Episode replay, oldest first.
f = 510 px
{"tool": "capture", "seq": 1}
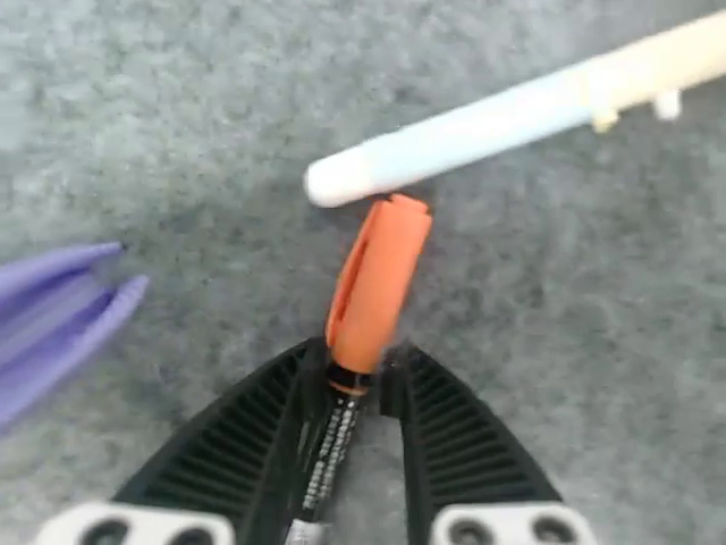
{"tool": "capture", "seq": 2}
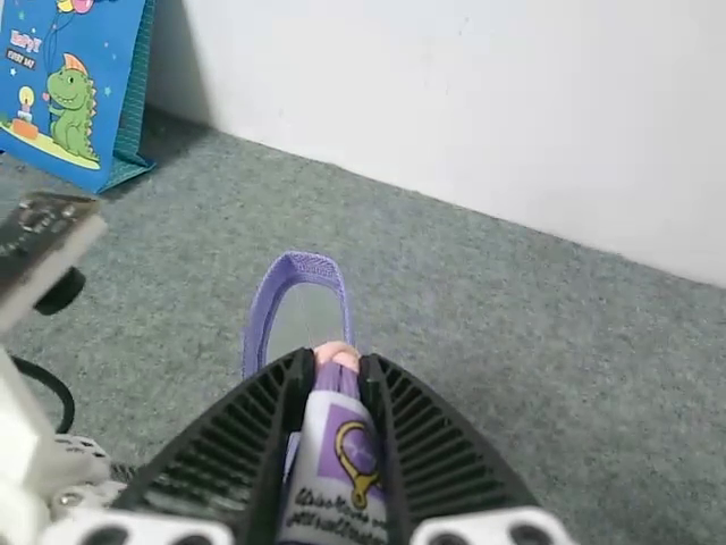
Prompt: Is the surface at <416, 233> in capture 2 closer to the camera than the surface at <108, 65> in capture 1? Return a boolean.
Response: false

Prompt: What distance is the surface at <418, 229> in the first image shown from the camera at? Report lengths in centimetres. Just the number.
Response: 11.2

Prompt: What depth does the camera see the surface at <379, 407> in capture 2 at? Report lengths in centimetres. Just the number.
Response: 11.4

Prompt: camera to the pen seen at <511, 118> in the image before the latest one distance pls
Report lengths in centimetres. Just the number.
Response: 10.8

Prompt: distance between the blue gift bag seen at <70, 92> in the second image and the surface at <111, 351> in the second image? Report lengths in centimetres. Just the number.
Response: 29.6

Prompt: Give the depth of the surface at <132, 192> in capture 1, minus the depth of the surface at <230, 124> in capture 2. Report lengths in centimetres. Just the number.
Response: -50.5

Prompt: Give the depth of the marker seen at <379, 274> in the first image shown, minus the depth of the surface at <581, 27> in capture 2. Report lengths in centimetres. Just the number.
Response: -27.3

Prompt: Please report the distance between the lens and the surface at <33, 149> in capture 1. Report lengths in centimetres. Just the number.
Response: 12.6

